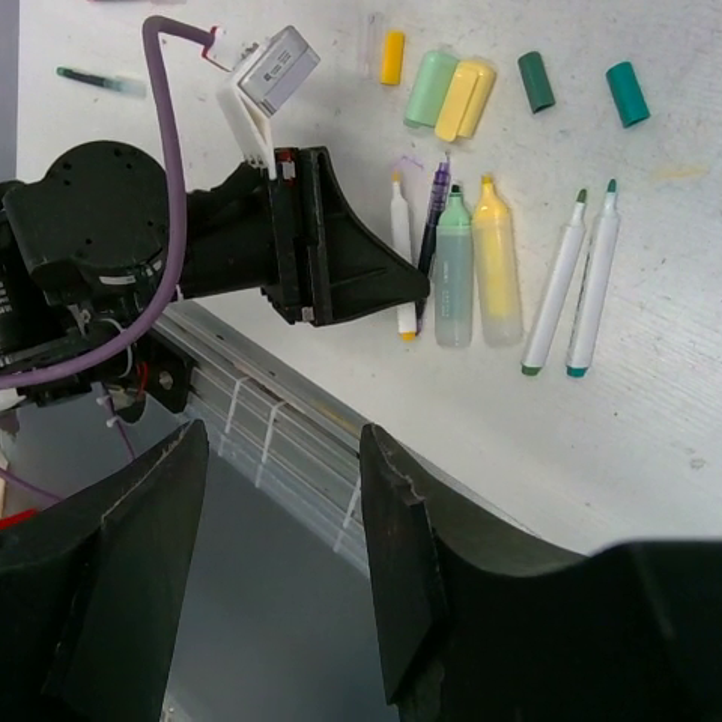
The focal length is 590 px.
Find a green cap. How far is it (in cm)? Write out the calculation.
Position in the image: (536, 81)
Opposite edges: (527, 53), (544, 109)
Size in pixels = √((544 − 527)² + (109 − 53)²) = 59 px
Physical size ≈ 3.3 cm
Depth = focal length × physical size / size in pixels = 590 × 3.3 / 59 = 33.0 cm
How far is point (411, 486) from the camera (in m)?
0.100
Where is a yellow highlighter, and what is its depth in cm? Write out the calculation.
Position in the image: (495, 263)
Opposite edges: (486, 175), (504, 345)
Size in pixels = √((504 − 486)² + (345 − 175)²) = 171 px
Physical size ≈ 10.5 cm
Depth = focal length × physical size / size in pixels = 590 × 10.5 / 171 = 36.2 cm
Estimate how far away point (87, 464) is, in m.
0.786
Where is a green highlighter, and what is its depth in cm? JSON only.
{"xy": [438, 66], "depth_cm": 34.7}
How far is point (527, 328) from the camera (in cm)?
36.8
